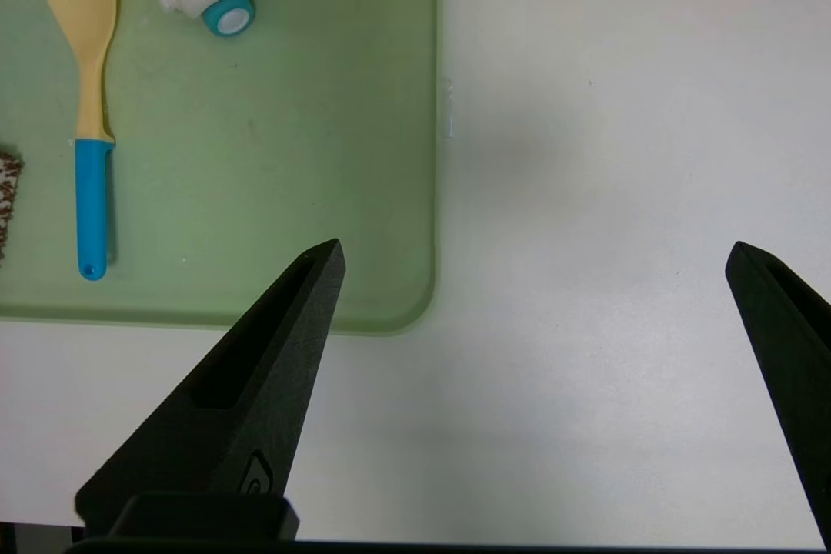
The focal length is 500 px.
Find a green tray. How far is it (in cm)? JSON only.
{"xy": [275, 128], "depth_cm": 27.7}
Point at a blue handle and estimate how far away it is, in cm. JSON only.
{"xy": [95, 148], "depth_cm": 27.1}
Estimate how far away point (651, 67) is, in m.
0.261
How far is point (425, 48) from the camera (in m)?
0.266
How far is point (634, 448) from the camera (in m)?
0.293
